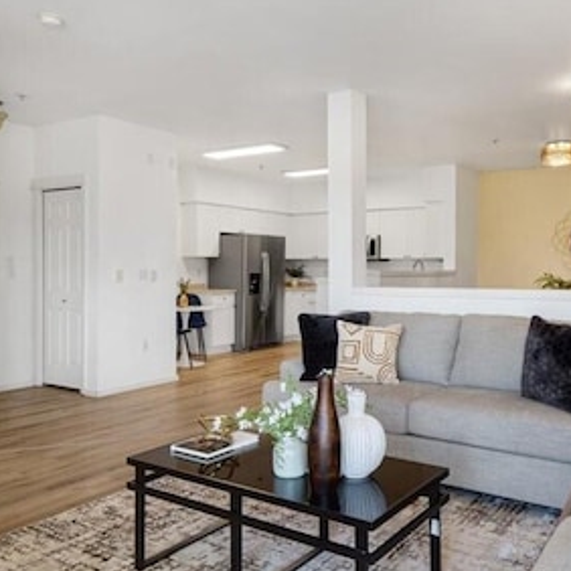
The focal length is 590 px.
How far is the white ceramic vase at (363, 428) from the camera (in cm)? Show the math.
Opposite edges: (357, 387), (359, 480)
True size ≈ 33.7 cm
Size in pixels = √((359 - 357)² + (480 - 387)²) = 93 px
Distance from the camera = focal length × true size / size in pixels = 590 × 33.7 / 93 = 213.8 cm
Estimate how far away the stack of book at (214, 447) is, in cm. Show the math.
Opposite edges: (170, 453), (259, 440)
True size ≈ 37.0 cm
Size in pixels = √((259 - 170)² + (453 - 440)²) = 90 px
Distance from the camera = focal length × true size / size in pixels = 590 × 37.0 / 90 = 242.6 cm
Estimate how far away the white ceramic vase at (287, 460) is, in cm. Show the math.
Opposite edges: (289, 435), (289, 479)
True size ≈ 16.0 cm
Size in pixels = 479 - 435 = 44 px
Distance from the camera = focal length × true size / size in pixels = 590 × 16.0 / 44 = 214.5 cm
